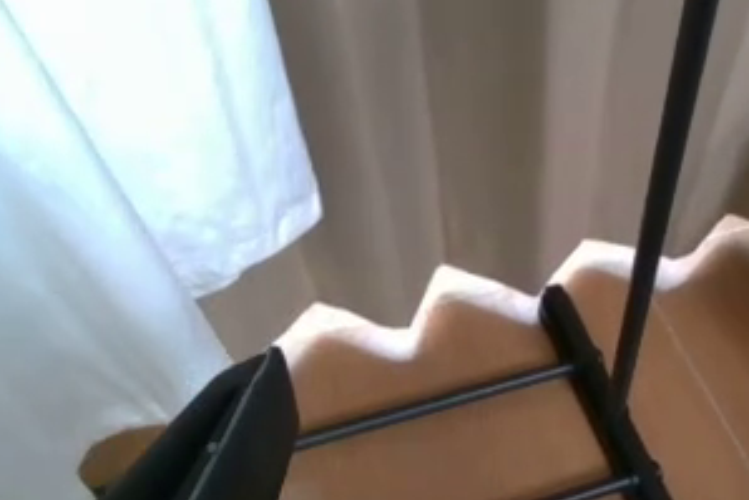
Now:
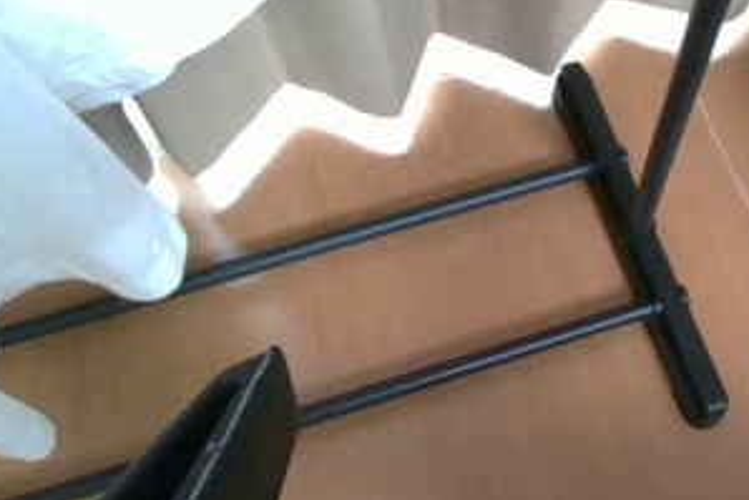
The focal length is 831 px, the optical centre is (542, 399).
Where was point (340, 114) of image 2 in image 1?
[359, 327]
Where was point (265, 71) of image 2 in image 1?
[300, 291]
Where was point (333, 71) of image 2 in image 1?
[355, 293]
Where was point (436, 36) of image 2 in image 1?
[441, 267]
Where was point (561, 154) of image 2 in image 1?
[546, 357]
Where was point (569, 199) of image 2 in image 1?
[554, 394]
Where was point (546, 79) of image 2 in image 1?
[533, 300]
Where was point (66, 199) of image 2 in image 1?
[164, 345]
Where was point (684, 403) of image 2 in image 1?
out of view
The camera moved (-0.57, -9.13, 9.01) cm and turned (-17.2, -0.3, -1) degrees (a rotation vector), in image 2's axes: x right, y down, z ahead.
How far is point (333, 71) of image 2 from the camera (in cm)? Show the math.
In image 1: (355, 293)
Lens distortion: small
Without the rotation = (355, 293) rotated by (17.2, 0.3, 1) degrees = (347, 17)
Shift in y = 17 − 71 = -54 px
Pixels from centre = 17 − 399 = -382 px
Depth = (focal length × move down − pixels from centre × move ahead) / shift = (831 × (-9.13) − (-382) × 9.01) / (-54) = (-7587.03 − (-3441.82)) / (-54) = -4145.21 / (-54) = 76.8 cm
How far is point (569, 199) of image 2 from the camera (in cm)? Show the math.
In image 1: (554, 394)
Lens distortion: small
Without the rotation = (554, 394) rotated by (17.2, 0.3, 1) degrees = (561, 137)
Shift in y = 137 − 199 = -62 px
Pixels from centre = 137 − 399 = -262 px
Depth = (focal length × move down − pixels from centre × move ahead) / shift = (831 × (-9.13) − (-262) × 9.01) / (-62) = (-7587.03 − (-2360.62)) / (-62) = -5226.41 / (-62) = 84.3 cm
